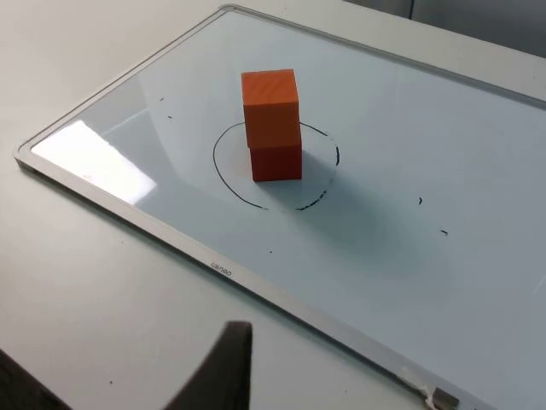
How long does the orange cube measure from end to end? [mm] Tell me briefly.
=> At full length, the orange cube measures close to 106 millimeters.
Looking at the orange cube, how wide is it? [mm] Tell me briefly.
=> To fit around the orange cube, the fingers should spread 48 millimeters.
